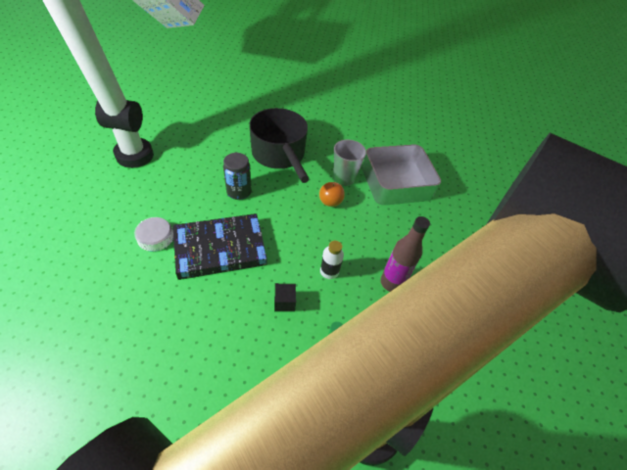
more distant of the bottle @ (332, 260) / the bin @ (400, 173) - the bin
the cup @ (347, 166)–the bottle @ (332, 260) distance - 31.1 centimetres
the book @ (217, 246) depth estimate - 90.5 centimetres
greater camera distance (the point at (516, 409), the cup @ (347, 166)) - the cup @ (347, 166)
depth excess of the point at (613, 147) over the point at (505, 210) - 111.7 centimetres
